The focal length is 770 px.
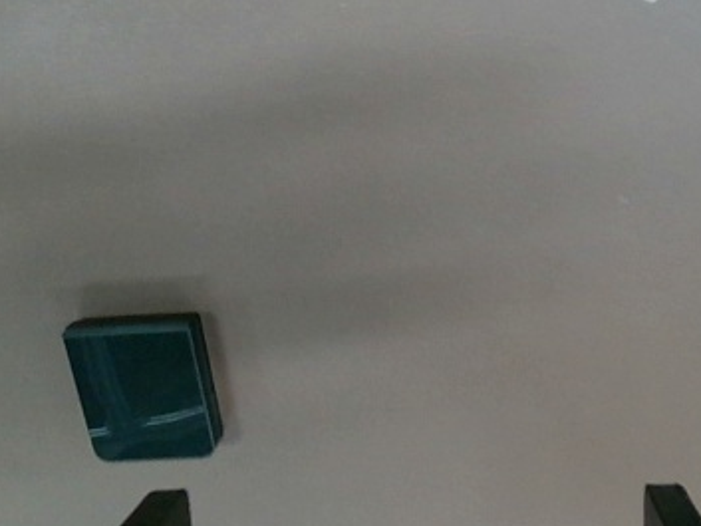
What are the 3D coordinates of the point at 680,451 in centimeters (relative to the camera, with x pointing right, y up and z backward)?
(18.2, -10.5, -40.9)

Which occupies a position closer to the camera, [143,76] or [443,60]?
[443,60]

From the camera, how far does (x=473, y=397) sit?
1.381 feet

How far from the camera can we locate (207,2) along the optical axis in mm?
372

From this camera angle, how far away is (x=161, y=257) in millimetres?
426

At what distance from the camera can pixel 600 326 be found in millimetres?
392

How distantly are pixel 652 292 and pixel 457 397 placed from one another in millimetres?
120

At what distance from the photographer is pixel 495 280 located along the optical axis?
1.291ft

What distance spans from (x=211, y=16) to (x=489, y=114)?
14.0 centimetres

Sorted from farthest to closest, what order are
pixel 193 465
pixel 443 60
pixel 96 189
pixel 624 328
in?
pixel 193 465
pixel 96 189
pixel 624 328
pixel 443 60

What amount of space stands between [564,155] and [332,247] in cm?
12.8

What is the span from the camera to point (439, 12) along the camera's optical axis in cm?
35.1

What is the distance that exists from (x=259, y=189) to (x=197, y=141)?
38mm

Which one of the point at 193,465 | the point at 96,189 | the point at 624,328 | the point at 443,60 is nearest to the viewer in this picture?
the point at 443,60

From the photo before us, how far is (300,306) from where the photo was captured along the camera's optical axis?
42.1 centimetres

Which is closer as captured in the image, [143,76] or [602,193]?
[602,193]

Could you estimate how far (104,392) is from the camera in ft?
1.45

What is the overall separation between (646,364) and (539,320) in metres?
0.06

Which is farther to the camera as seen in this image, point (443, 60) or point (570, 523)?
point (570, 523)

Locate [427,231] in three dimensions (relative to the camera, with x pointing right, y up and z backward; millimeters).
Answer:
(40, 16, -391)

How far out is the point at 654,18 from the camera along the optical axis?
0.33 metres

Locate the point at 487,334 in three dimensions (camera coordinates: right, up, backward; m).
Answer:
(0.073, -0.038, -0.405)

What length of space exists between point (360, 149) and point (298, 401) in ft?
0.49
